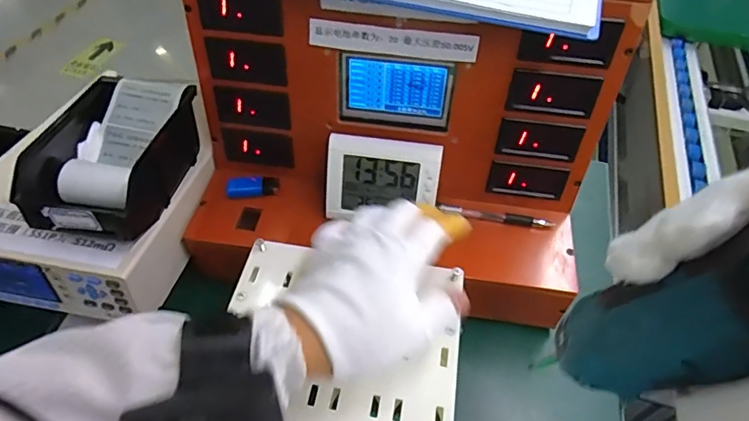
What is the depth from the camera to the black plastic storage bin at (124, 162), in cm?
48.9
